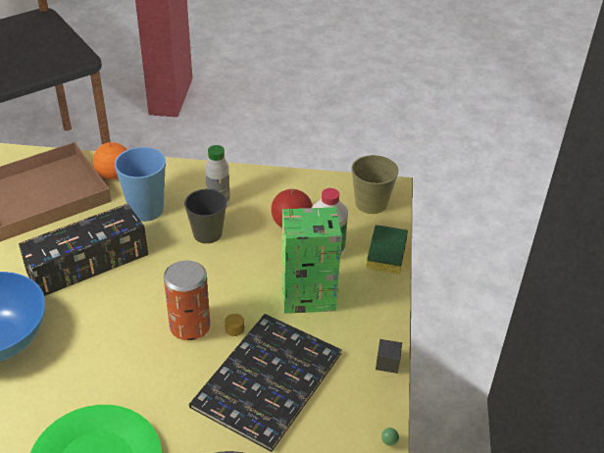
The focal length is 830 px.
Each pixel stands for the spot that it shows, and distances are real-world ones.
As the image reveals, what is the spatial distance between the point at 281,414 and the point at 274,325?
17.1 cm

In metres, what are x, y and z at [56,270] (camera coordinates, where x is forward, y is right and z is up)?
(1.359, -0.406, -0.072)

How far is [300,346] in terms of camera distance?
4.270 ft

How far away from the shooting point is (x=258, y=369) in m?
1.266

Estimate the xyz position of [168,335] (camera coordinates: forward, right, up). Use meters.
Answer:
(1.323, -0.214, -0.175)

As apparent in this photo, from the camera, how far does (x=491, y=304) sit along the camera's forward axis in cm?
233.5

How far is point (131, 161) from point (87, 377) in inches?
17.12

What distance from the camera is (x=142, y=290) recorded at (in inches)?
54.93

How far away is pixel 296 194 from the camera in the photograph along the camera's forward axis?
148.5cm

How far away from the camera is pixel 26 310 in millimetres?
1330

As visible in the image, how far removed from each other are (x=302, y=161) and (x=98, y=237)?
1.473 metres

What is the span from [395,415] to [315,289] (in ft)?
0.777

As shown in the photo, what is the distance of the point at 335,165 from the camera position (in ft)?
9.145

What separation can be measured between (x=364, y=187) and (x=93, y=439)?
64.8cm

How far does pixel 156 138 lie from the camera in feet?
9.432

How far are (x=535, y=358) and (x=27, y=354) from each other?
93.8 cm

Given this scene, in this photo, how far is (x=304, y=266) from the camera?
1296 mm

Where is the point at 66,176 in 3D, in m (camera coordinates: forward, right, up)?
(1.612, -0.462, 0.097)
